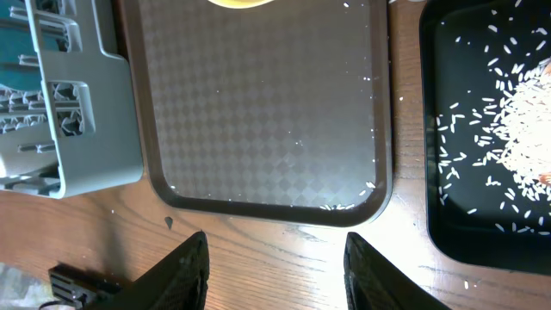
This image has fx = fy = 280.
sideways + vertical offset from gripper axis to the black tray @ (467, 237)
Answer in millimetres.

right by 152 millimetres; down by 78 millimetres

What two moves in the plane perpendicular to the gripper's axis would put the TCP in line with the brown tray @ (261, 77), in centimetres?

left by 1.3 centimetres; up by 2.4 centimetres

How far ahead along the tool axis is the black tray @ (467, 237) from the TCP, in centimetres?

10.0 centimetres

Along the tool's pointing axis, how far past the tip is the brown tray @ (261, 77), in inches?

8.5 inches

